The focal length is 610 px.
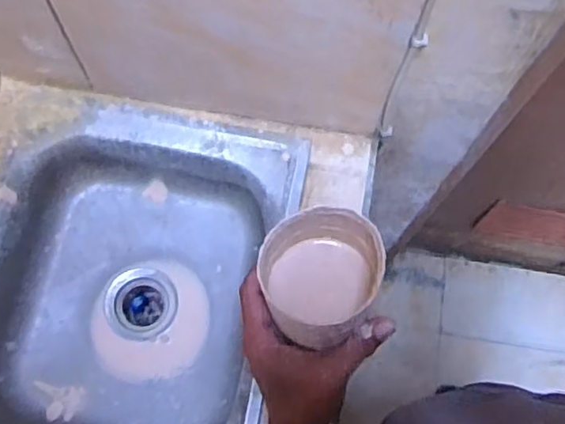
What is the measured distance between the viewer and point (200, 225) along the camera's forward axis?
0.929 m

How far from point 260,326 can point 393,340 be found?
1.127m

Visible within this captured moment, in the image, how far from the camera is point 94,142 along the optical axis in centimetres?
85.9

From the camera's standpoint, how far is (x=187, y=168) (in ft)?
2.920

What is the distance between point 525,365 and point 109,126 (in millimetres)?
1198

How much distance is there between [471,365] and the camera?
1.532 m

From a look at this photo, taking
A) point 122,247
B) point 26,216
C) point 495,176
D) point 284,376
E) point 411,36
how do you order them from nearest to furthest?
point 284,376 → point 411,36 → point 26,216 → point 122,247 → point 495,176

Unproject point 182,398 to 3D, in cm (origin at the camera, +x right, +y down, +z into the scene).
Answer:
(-14.0, 26.2, 85.8)

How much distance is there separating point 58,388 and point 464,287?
108.7 cm

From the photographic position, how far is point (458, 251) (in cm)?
160.9

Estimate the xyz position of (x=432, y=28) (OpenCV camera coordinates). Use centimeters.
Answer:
(15.4, -18.9, 63.5)

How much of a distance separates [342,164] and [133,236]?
1.111 ft

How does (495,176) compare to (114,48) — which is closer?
(114,48)

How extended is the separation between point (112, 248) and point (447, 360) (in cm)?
96.1

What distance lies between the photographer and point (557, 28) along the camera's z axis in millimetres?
628

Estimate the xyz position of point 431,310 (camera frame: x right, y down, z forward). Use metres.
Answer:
(0.379, 0.251, 1.571)

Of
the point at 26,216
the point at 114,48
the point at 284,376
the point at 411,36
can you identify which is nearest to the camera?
the point at 284,376

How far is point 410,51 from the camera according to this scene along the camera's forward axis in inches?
26.61

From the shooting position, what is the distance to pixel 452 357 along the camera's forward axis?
1539 millimetres

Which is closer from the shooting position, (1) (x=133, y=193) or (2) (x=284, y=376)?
(2) (x=284, y=376)

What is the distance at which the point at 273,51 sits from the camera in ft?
2.395

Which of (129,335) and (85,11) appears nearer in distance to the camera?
(85,11)

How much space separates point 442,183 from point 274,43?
455mm
